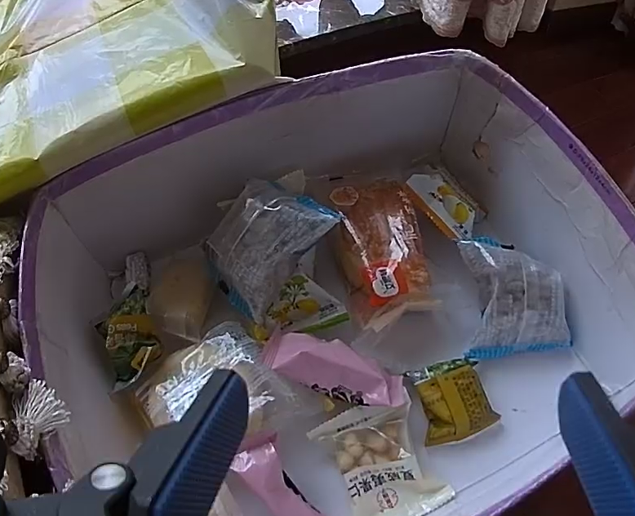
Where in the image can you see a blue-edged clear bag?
(516, 301)

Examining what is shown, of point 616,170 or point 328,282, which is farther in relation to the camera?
point 616,170

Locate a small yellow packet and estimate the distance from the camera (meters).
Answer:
(454,398), 0.282 meters

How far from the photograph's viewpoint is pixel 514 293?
0.294 meters

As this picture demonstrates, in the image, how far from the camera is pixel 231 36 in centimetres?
27.2

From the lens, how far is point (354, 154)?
0.357 meters

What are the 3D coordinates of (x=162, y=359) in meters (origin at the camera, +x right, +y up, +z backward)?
(-0.095, -0.060, -0.290)

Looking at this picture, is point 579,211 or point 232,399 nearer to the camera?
point 232,399

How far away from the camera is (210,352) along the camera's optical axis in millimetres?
287

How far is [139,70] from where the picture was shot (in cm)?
27.0

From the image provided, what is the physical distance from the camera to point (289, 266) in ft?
1.012

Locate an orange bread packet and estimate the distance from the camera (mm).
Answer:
(386, 251), 304 mm

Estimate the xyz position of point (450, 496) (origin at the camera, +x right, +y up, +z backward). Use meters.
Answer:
(0.073, -0.140, -0.261)

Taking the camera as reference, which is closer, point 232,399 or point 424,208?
point 232,399

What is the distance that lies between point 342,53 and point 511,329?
1.036m

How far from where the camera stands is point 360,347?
12.27 inches

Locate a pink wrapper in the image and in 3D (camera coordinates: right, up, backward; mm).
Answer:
(336,369), at (10, -62, -275)

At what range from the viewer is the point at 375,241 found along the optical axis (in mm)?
310

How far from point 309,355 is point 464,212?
5.79 inches

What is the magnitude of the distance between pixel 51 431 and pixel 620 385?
0.318m

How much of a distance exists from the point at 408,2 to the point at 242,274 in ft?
3.630
